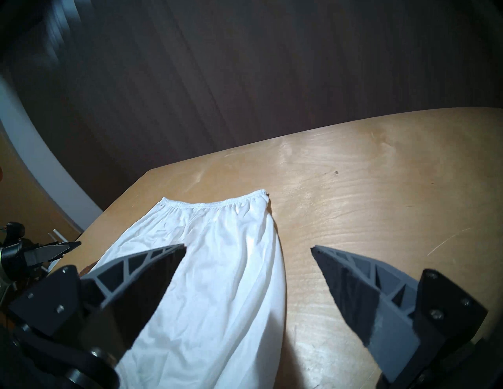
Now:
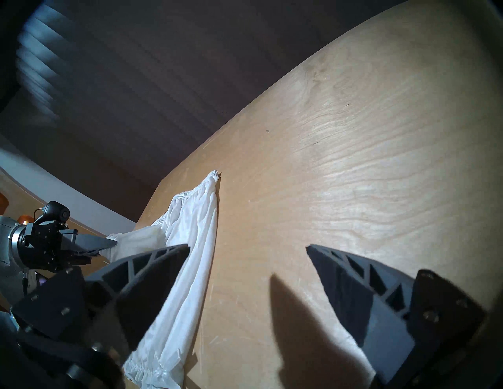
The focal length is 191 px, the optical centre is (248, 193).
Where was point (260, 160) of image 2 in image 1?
[333, 199]
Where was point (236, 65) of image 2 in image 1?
[264, 90]
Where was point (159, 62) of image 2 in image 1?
[190, 53]
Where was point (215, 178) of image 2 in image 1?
[266, 199]
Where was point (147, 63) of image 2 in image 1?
[177, 48]
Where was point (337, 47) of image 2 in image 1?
[402, 123]
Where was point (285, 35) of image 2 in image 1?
[320, 82]
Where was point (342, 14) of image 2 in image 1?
[377, 85]
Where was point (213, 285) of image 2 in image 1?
[294, 326]
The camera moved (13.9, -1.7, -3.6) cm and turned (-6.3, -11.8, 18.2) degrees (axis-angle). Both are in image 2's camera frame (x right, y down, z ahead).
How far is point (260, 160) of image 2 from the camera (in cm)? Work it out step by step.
Match in image 1: (333, 199)
Lens distortion: small
Corrected for the turn = (333, 199) rotated by (6.3, 11.8, -18.2) degrees = (380, 140)
Parallax in x = 380 - 260 = 120 px
Pixels from centre = 380 - 248 = 132 px
Depth = (focal length * move right - pixels from centre * move ahead) / parallax = (191 * 13.9 - 132 * (-3.6)) / 120 = (2654.9 - (-475.2)) / 120 = 3130.1 / 120 = 26.1 cm
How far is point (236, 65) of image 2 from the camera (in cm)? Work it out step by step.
Match in image 1: (264, 90)
Lens distortion: too large to triangulate
Depth ≈ 90.6 cm
